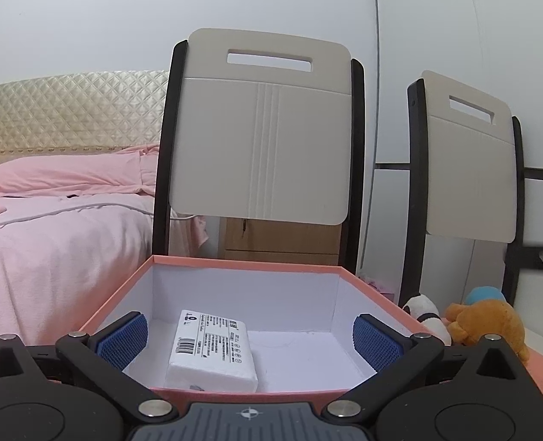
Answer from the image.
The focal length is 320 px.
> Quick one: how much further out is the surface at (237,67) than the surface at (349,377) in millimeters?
122
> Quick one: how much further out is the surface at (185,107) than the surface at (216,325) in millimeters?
131
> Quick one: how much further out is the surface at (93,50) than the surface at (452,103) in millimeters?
570
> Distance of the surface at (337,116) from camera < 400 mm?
no
